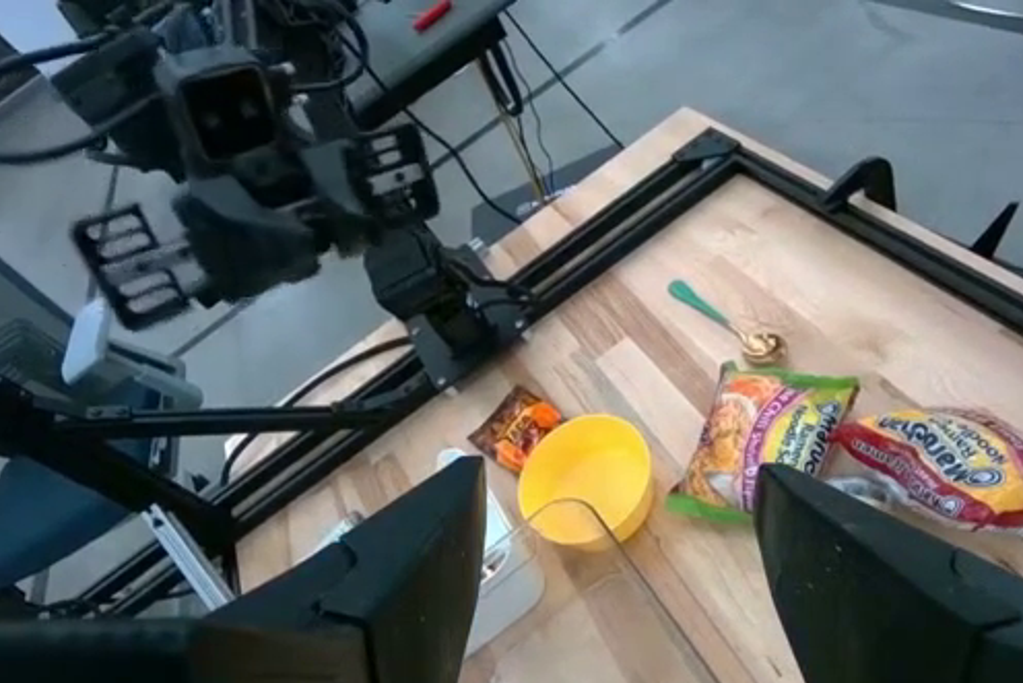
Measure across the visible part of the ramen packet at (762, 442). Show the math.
Physical size ≈ 13.4 cm
Opposite edges: (730, 521), (792, 372)
Size in pixels = sqrt((792 - 730)^2 + (521 - 372)^2) = 161 px
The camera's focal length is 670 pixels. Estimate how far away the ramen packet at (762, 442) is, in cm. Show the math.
Depth = focal length * physical size / size in pixels = 670 * 13.4 / 161 = 55.8 cm
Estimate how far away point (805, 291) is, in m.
0.637
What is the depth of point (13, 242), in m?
4.123
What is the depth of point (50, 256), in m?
3.717
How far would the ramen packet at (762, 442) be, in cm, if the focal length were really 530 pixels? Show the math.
Depth = focal length * physical size / size in pixels = 530 * 13.4 / 161 = 44.1 cm
